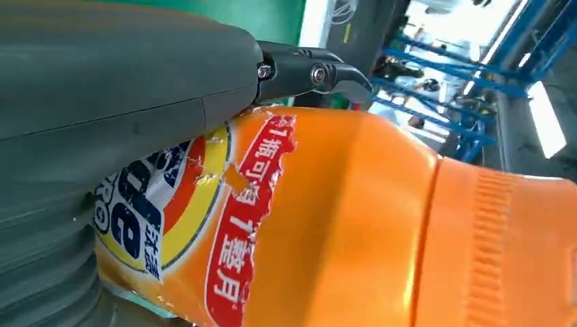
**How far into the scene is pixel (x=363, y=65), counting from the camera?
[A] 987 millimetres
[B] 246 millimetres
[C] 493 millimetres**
A

